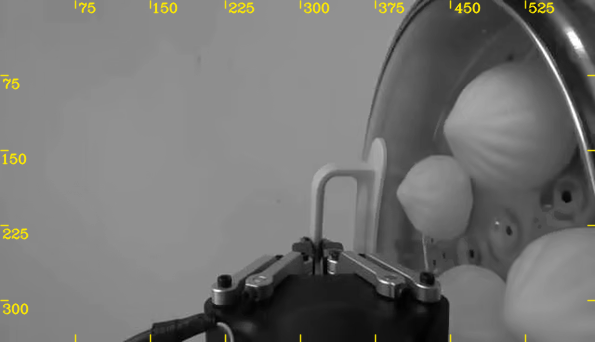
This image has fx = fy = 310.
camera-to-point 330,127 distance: 0.51 metres
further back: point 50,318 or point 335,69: Point 50,318
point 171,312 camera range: 0.57 metres
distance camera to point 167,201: 0.54 metres
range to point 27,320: 0.57 metres
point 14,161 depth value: 0.53 metres
